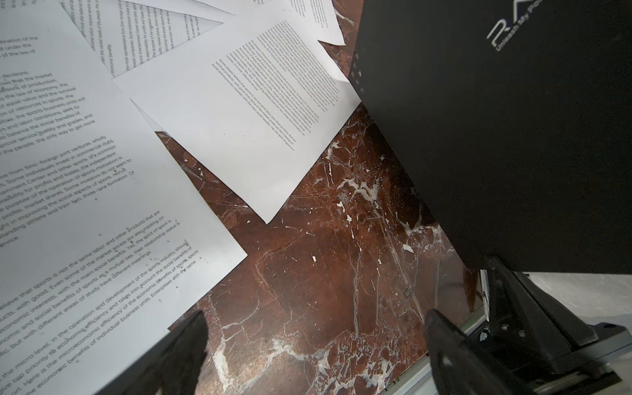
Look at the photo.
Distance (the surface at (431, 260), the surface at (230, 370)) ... 359 millimeters
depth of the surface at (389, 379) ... 306 millimeters
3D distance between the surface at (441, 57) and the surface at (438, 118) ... 50 millimeters
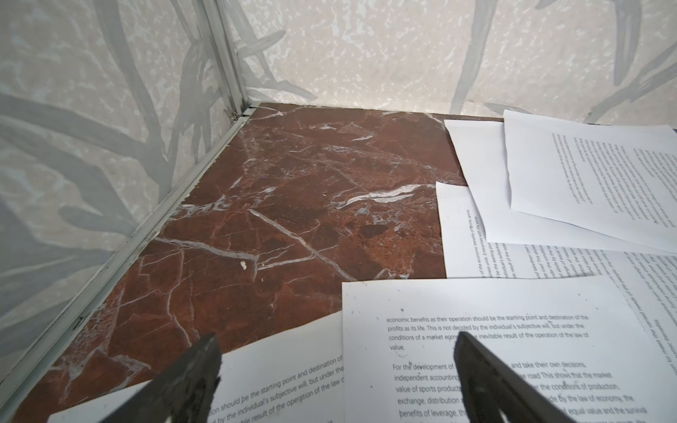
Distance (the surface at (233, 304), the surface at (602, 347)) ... 262 millimeters
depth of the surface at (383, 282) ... 192 millimeters
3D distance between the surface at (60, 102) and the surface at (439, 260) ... 367 millimeters
